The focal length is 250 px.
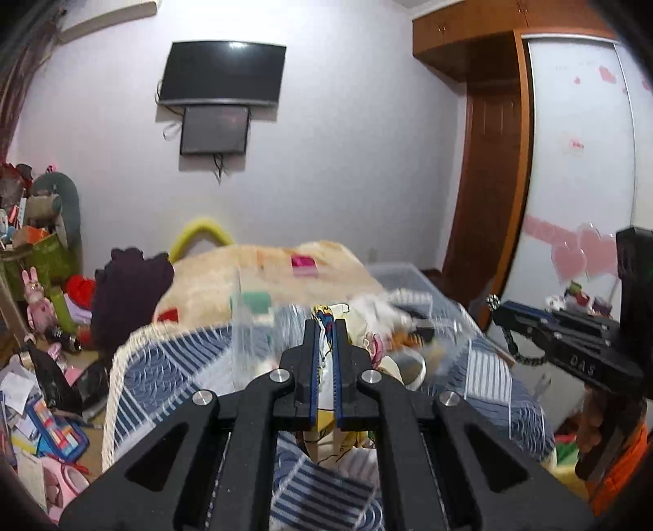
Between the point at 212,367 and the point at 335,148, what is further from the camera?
the point at 335,148

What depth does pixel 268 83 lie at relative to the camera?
117.8cm

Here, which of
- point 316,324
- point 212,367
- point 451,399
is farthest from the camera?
point 212,367

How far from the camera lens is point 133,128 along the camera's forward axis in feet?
3.217

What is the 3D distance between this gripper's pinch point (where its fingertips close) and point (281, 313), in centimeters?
13.2

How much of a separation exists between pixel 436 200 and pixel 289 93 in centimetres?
157.3

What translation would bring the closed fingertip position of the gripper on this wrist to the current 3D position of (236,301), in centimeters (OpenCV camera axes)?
(-9.4, 0.4, 11.8)

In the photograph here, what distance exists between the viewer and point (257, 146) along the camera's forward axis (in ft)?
4.489

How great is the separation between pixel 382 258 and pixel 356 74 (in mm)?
1495

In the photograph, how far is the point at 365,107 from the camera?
1.528m

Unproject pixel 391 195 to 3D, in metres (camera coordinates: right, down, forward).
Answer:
(0.511, -0.547, 1.896)

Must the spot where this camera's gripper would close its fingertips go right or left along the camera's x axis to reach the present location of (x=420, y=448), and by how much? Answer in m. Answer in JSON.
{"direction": "right", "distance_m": 0.024}

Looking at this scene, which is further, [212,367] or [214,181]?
[214,181]

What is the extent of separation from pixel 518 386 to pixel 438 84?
2405 mm

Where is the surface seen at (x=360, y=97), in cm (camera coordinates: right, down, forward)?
(24.0, -117.6, 148.7)

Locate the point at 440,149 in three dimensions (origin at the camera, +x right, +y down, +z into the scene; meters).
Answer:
(1.029, -1.036, 1.934)

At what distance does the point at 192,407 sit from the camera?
6.1 centimetres

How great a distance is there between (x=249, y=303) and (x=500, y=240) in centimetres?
206.9

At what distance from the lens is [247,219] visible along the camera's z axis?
4.989ft

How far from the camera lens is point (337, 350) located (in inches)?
4.10

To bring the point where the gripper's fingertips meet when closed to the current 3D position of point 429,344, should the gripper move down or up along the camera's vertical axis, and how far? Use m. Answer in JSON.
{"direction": "down", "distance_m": 0.046}

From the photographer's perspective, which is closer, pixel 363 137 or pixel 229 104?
pixel 229 104

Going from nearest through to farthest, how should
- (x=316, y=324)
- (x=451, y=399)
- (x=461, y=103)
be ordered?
(x=451, y=399) → (x=316, y=324) → (x=461, y=103)

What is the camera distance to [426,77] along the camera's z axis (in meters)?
1.602

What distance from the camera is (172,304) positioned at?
562mm

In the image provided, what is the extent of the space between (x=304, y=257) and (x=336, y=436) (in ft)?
2.566

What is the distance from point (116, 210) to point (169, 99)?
2.412ft
